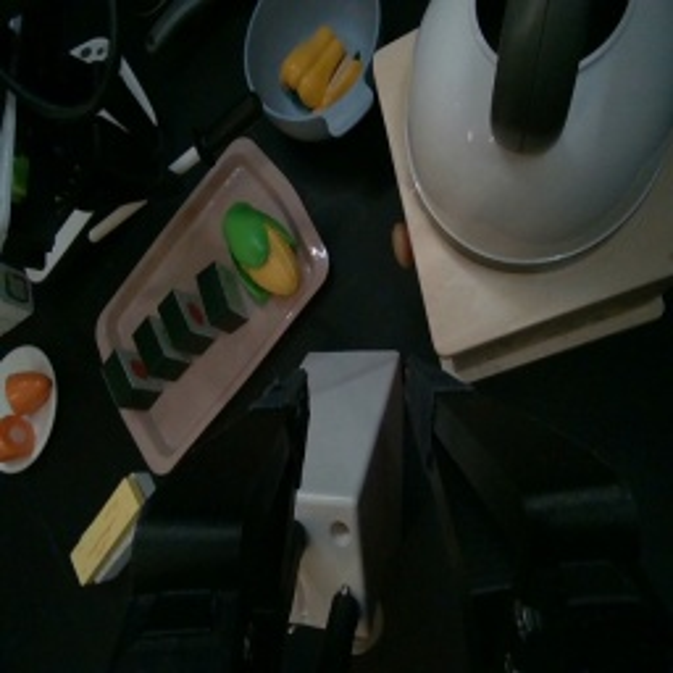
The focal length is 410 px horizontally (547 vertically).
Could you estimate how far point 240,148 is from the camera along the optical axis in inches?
14.93

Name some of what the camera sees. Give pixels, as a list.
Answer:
- white knife block [343, 487]
- white kettle [540, 119]
- wooden board [524, 316]

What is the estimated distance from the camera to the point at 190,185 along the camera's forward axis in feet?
1.350
